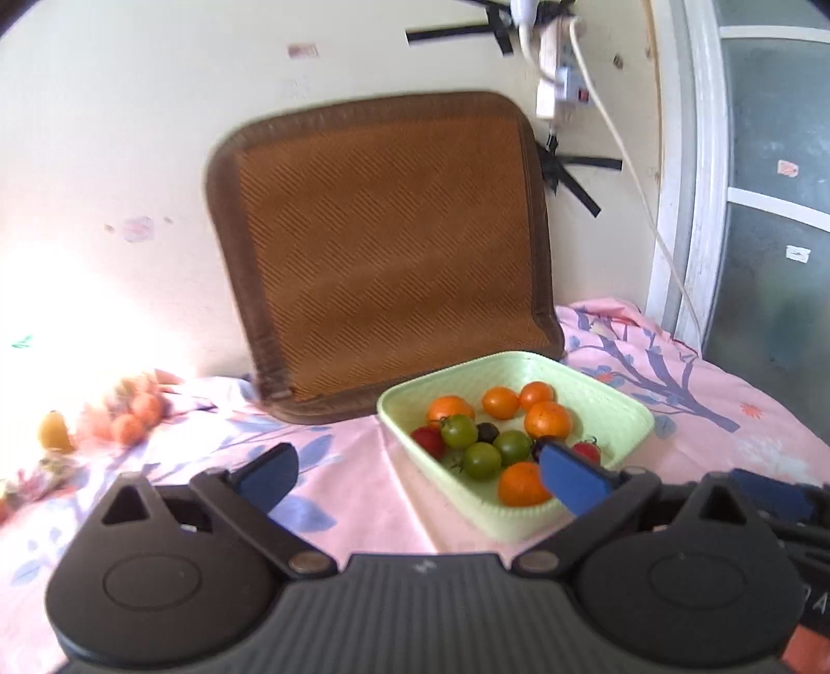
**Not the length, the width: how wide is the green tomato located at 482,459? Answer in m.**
0.029 m.

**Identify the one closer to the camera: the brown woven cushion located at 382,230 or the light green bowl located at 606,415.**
The light green bowl.

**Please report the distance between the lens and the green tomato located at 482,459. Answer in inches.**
10.6 in.

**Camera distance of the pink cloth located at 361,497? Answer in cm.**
26.7 cm.

